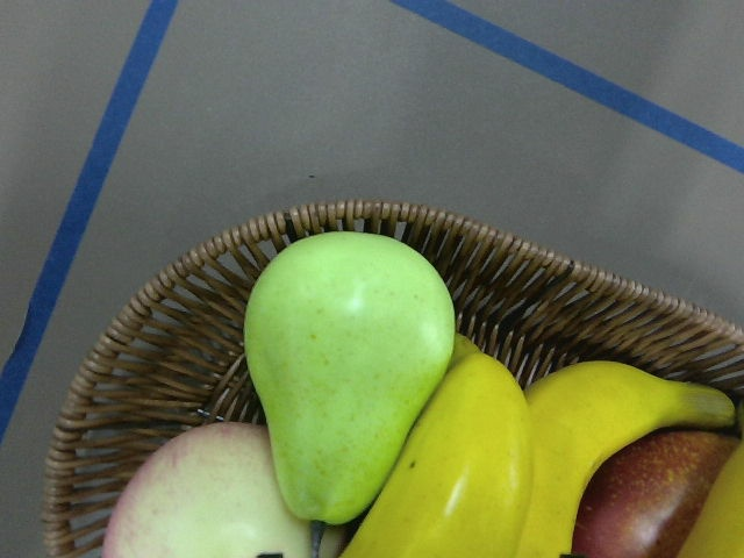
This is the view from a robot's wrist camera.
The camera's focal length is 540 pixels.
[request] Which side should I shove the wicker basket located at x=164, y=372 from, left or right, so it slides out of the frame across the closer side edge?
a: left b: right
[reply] b
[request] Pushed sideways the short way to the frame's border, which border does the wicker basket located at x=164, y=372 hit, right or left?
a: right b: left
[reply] b
